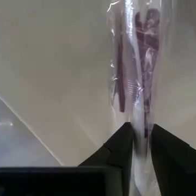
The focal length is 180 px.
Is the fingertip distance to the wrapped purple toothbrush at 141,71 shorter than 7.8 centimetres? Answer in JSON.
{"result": true}
